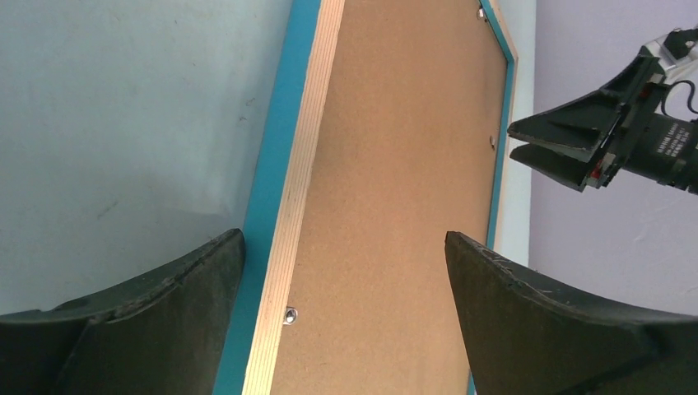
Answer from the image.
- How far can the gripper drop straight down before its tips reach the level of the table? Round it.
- 4 cm
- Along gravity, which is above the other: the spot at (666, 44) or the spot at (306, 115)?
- the spot at (666, 44)
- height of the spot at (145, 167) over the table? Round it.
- 0 cm
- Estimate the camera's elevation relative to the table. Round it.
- 13 cm
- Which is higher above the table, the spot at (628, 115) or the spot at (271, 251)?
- the spot at (628, 115)
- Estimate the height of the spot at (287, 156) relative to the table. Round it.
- 2 cm
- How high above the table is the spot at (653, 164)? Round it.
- 15 cm
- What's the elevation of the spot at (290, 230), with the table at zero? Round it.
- 2 cm
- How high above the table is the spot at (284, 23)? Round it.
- 0 cm
